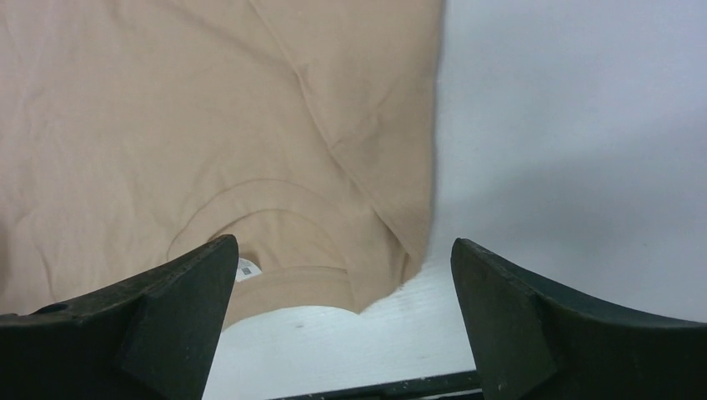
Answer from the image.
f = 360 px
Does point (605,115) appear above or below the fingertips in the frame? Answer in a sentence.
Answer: In the frame, point (605,115) is above the fingertips.
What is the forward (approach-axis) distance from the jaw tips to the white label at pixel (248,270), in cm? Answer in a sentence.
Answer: Moving straight along its axis, the tool tip reaches the level of the white label at pixel (248,270) after 5.6 centimetres.
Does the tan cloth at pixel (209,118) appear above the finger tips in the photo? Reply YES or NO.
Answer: YES.
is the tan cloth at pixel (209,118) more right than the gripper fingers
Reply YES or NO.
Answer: NO
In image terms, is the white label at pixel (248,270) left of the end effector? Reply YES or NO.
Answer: YES
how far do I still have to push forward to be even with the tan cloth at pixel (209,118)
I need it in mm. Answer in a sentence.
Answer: Depth-wise, along the approach, the tan cloth at pixel (209,118) lies in front of the fingers by 142 millimetres.
